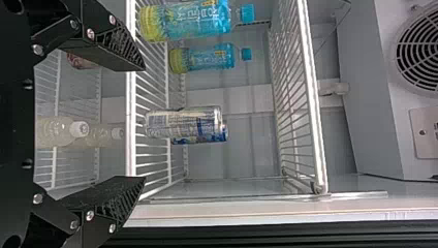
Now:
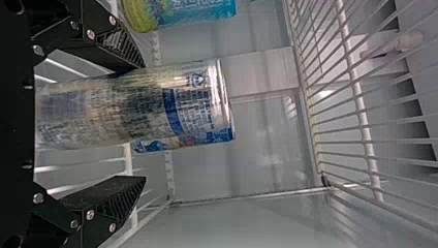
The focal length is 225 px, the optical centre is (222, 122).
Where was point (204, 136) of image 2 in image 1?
[210, 138]
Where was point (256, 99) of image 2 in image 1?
[246, 117]
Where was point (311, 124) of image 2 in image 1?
[279, 135]
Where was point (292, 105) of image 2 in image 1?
[269, 122]
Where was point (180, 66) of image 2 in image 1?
[203, 108]
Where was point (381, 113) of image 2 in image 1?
[326, 131]
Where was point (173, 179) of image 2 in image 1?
[187, 164]
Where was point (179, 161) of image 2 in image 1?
[192, 153]
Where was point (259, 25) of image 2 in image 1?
[252, 67]
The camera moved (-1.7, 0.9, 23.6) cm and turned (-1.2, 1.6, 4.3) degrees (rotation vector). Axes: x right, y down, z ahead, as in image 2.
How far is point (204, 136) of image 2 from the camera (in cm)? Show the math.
Same point in image 1: (210, 138)
Lens distortion: small
With the camera's turn undone = (210, 138) rotated by (1.2, -1.6, -4.3) degrees = (205, 134)
Shift in y = 134 − 136 = -2 px, too small to triangulate
Depth by eye ≈ 27.4 cm
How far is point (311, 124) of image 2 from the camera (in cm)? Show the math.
Same point in image 1: (279, 135)
Lens distortion: small
With the camera's turn undone = (279, 135) rotated by (1.2, -1.6, -4.3) degrees = (273, 126)
Shift in x = 273 − 311 = -38 px
Pixels from centre = 273 − 222 = 51 px
Depth = (focal length × move right − pixels from centre × move ahead) ÷ shift = (225 × (-1.7) − 51 × 23.6) ÷ (-38) = (-382.5 − 1203.6) ÷ (-38) = -1586.1 ÷ (-38) = 41.7 cm
